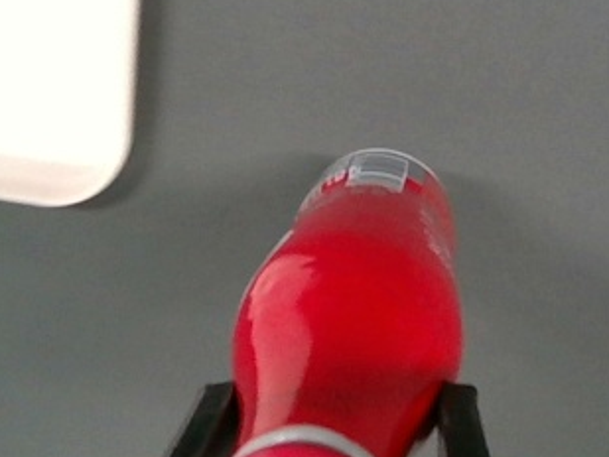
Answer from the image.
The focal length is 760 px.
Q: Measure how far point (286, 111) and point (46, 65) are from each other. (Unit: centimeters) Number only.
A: 10.4
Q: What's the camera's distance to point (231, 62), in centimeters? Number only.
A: 31.9
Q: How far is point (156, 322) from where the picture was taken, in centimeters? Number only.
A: 36.0
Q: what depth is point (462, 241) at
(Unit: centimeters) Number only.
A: 33.0
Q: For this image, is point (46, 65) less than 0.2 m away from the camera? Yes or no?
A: no
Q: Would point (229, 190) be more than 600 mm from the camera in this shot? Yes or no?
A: no
